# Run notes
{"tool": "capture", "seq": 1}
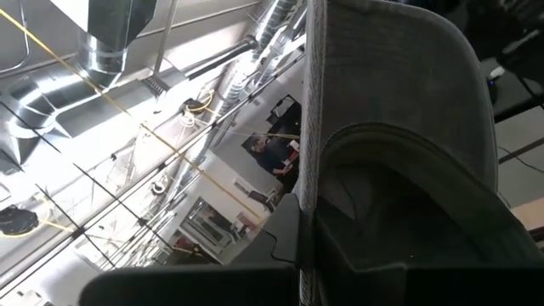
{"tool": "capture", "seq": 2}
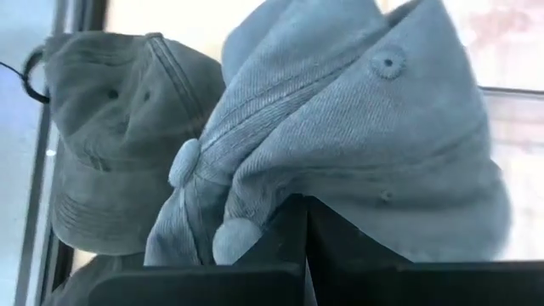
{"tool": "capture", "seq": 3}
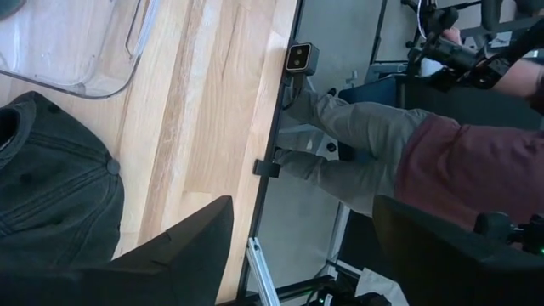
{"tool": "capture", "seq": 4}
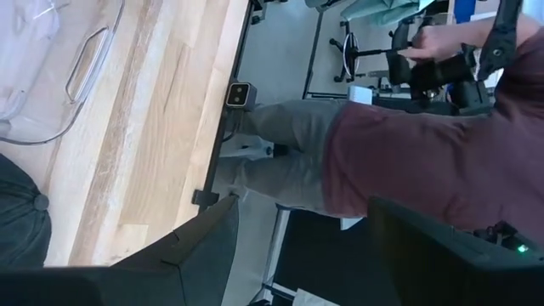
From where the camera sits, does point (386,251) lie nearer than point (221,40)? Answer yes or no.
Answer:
yes
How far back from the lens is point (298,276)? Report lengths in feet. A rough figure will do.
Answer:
7
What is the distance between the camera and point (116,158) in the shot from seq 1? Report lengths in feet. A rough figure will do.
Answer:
12
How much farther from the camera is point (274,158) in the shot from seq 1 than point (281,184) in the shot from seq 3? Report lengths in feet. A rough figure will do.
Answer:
10
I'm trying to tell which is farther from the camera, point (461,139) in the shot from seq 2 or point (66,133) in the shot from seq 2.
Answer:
point (66,133) in the shot from seq 2
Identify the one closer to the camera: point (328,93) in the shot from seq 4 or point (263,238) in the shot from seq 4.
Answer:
point (263,238) in the shot from seq 4
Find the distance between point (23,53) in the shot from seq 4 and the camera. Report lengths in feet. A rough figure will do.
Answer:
1
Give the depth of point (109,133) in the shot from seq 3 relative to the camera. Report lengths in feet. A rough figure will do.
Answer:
1
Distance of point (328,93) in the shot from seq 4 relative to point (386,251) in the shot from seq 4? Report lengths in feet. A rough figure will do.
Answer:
9
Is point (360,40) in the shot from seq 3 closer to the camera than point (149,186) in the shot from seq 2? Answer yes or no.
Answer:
no
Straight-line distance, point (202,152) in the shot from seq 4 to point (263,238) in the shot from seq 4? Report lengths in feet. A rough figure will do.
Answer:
6
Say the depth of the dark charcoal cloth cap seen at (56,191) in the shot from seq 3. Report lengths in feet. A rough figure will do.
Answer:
1
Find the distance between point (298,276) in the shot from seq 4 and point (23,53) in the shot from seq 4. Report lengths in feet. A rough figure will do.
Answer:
7
